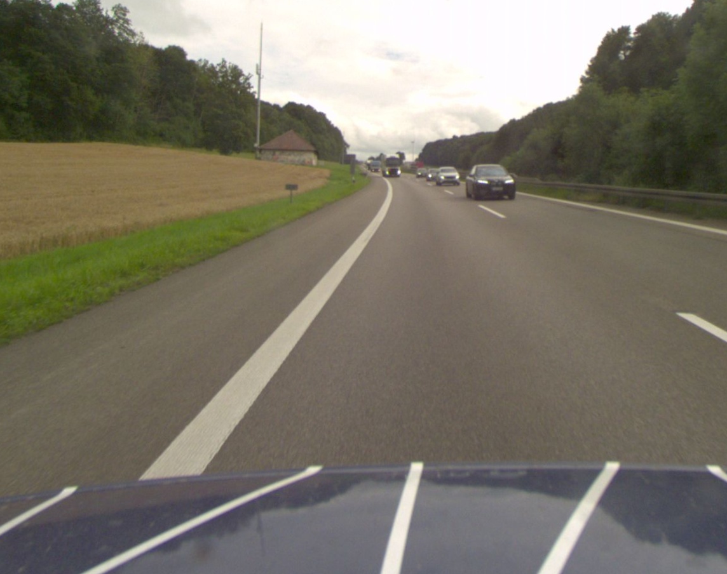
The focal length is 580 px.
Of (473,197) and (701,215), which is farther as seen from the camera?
(473,197)

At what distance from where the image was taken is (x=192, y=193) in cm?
3714

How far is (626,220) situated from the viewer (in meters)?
15.8

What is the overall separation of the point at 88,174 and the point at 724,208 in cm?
3977

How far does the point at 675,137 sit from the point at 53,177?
34.7 meters

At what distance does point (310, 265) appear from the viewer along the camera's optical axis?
414 inches

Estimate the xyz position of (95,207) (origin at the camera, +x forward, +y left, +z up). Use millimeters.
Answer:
(25733, 11255, 3566)

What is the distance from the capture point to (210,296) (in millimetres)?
8423

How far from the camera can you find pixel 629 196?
19.3m

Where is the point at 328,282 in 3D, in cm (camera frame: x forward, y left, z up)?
(889, 47, 11)

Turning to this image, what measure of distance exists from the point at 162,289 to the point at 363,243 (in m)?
5.14

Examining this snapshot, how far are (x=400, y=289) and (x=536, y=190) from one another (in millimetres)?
25759

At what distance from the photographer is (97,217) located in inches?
877

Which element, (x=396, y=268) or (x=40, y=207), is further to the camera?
(x=40, y=207)

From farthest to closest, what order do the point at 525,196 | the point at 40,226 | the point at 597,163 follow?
the point at 525,196
the point at 597,163
the point at 40,226

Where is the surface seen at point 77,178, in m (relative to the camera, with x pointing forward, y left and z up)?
(37.38, 17.59, 6.98)

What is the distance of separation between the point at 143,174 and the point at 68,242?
105 feet

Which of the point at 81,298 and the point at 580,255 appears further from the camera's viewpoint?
the point at 580,255

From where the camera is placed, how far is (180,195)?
34937 millimetres

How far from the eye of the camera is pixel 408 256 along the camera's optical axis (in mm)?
11138

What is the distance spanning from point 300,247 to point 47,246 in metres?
8.15

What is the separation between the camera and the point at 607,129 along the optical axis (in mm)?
26004

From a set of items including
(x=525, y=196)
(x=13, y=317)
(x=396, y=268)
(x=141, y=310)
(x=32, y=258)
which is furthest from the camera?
(x=525, y=196)
